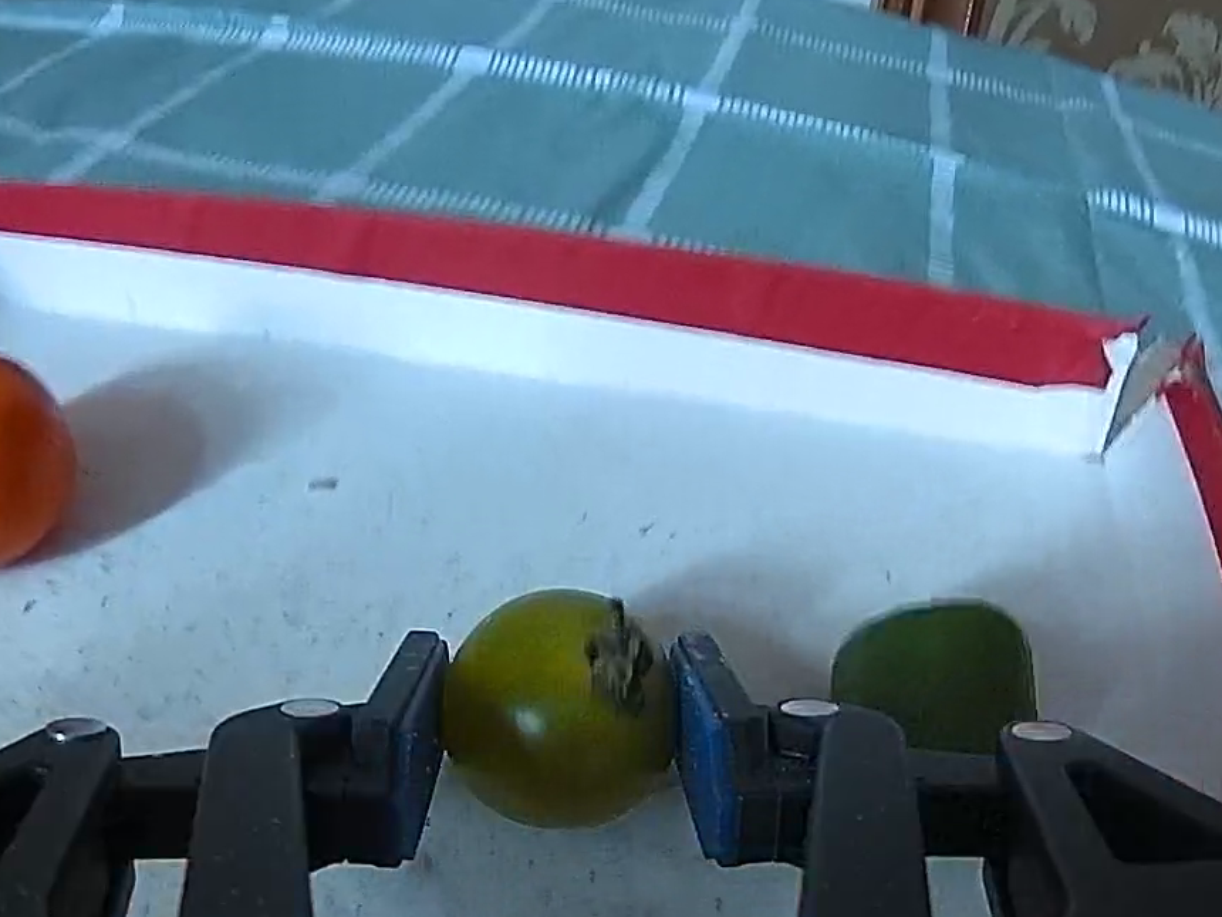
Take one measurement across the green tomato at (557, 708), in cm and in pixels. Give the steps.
Actual size ≈ 3.0 cm
Opposite edges: (557, 590), (557, 826)
Size in pixels = 826 − 590 = 236 px
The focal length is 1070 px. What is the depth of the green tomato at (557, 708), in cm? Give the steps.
Distance from the camera = focal length × actual size / size in pixels = 1070 × 3.0 / 236 = 13.6 cm
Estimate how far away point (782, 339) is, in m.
0.23
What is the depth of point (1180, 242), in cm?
32.6
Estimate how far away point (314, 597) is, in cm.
18.6
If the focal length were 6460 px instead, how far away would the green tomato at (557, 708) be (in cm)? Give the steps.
Distance from the camera = focal length × actual size / size in pixels = 6460 × 3.0 / 236 = 82.1 cm
